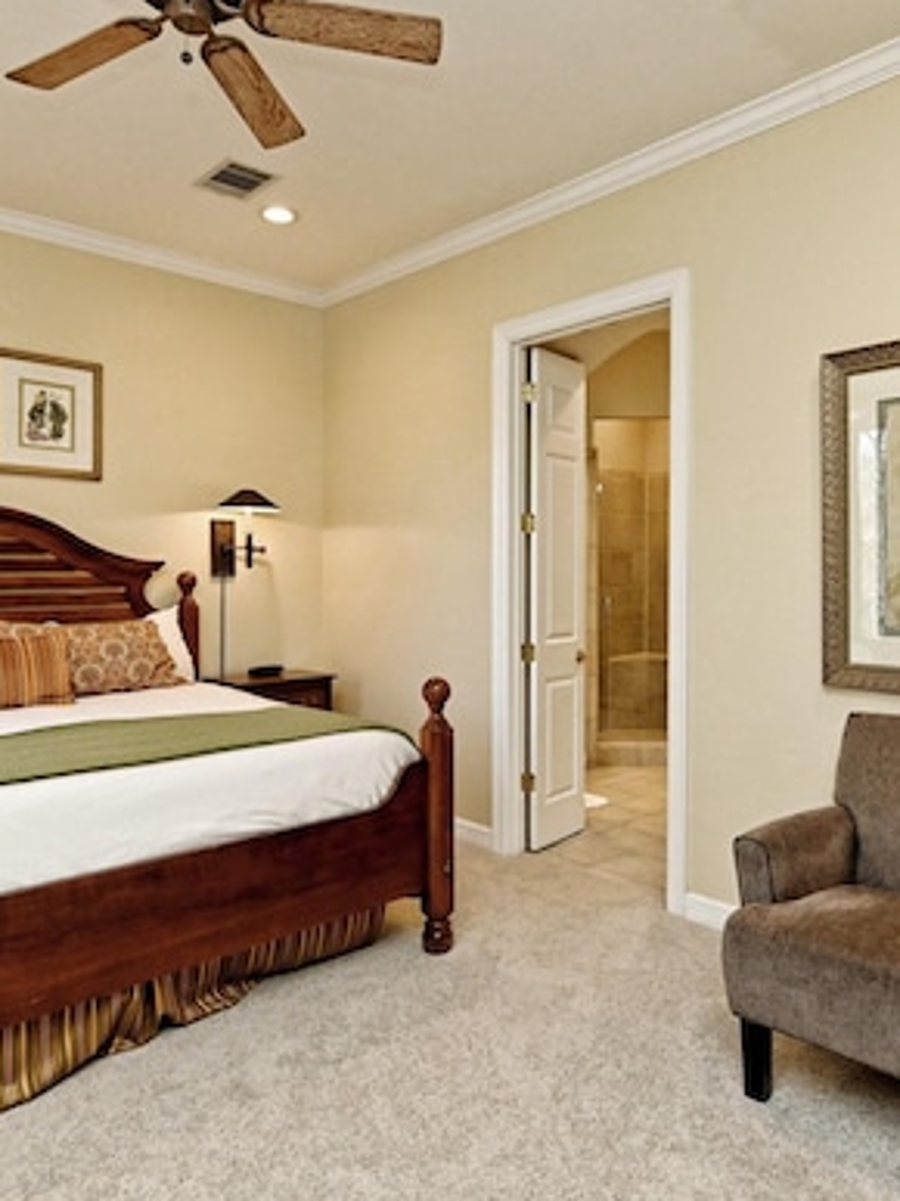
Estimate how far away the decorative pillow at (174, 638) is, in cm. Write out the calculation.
Edges: (161, 609), (188, 683)
True size: about 37.1 cm
Size in the image = sqrt((188 - 161)^2 + (683 - 609)^2) = 79 px
Focal length: about 920 px
Depth = focal length * true size / size in the image = 920 * 37.1 / 79 = 432.1 cm
